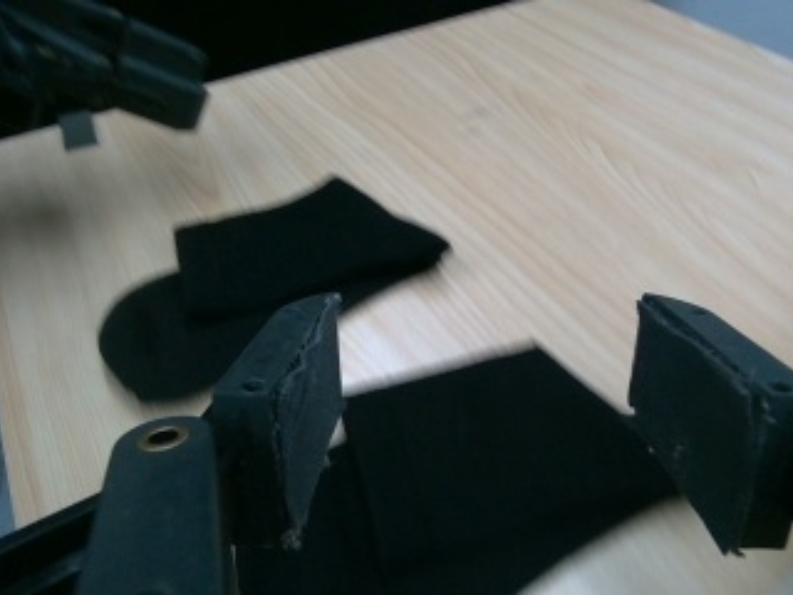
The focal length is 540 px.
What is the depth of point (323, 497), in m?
0.200
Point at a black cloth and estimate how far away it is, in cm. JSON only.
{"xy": [323, 244], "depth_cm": 29.3}
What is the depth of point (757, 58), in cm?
45.5
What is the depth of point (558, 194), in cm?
32.7
